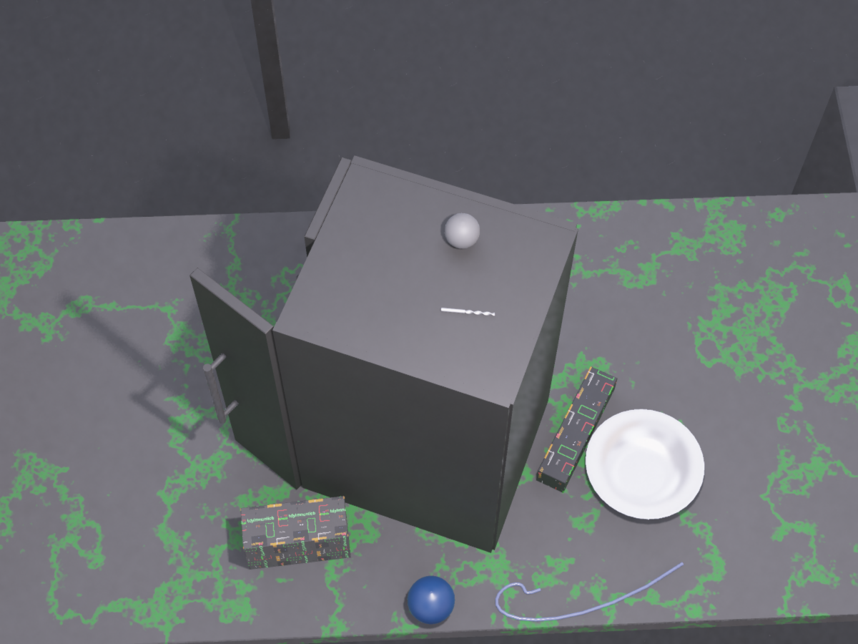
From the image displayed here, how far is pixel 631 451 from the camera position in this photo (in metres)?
2.198

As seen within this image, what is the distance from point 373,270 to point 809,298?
86.7 centimetres

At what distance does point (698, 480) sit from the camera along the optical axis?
84.33 inches

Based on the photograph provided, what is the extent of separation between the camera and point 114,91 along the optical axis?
12.063ft

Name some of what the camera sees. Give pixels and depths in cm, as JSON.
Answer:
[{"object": "ball", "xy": [462, 230], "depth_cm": 175.7}, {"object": "bowl", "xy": [645, 464], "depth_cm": 218.9}]

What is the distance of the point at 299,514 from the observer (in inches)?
81.12

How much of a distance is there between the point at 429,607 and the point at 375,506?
181 mm

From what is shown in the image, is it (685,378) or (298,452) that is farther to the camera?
(685,378)

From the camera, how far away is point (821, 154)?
3.179 metres

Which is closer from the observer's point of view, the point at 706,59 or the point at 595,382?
the point at 595,382

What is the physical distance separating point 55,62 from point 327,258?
217.8cm

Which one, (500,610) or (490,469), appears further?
(500,610)

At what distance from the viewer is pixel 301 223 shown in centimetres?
239.1

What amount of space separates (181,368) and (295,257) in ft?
0.853

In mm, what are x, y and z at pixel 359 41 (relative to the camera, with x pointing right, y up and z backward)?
(-178, 713, -3753)

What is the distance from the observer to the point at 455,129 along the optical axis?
3626 mm

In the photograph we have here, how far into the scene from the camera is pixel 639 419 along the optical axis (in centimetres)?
219.6

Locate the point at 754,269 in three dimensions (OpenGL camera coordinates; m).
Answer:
(0.520, 0.084, -2.353)
